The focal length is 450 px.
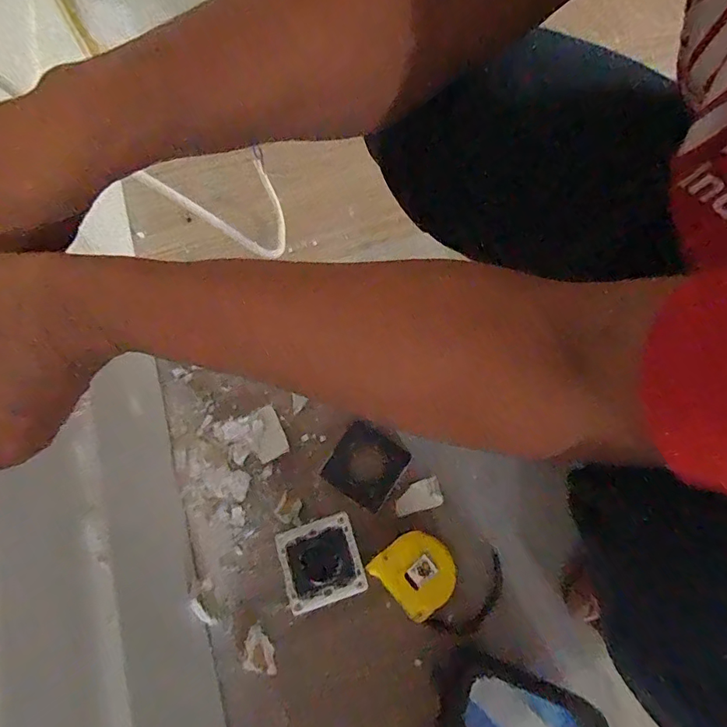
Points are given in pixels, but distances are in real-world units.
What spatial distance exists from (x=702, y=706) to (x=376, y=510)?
1.158 ft

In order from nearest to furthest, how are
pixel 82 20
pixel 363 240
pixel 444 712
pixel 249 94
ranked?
pixel 249 94
pixel 444 712
pixel 363 240
pixel 82 20

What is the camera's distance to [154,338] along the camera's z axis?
209mm

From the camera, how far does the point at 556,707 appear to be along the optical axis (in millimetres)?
413

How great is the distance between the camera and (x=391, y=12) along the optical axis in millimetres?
244

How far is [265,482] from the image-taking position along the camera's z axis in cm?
54.5

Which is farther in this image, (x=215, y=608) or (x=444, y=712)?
(x=215, y=608)

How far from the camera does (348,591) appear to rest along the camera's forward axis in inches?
18.63

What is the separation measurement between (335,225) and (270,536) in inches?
17.95

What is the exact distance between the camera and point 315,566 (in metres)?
0.480

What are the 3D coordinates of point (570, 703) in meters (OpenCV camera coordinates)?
(0.192, 0.315, 0.420)

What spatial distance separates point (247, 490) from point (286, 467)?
0.053 m

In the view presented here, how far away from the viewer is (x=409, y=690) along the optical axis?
0.458 meters

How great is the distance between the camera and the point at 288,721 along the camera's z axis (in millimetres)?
467

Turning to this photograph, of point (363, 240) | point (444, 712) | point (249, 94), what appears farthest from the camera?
point (363, 240)

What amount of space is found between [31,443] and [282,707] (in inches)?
16.80

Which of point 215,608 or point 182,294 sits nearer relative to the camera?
point 182,294

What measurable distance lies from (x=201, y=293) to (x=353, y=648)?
1.440 feet

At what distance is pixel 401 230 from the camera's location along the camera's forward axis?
2.293 ft

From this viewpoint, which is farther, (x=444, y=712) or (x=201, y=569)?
(x=201, y=569)

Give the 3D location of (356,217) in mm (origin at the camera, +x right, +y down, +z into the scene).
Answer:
(-12, -228, 706)

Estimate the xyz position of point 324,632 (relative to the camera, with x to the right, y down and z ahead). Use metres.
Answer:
(-0.043, 0.296, 0.499)

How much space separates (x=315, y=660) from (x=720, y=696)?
0.394 m
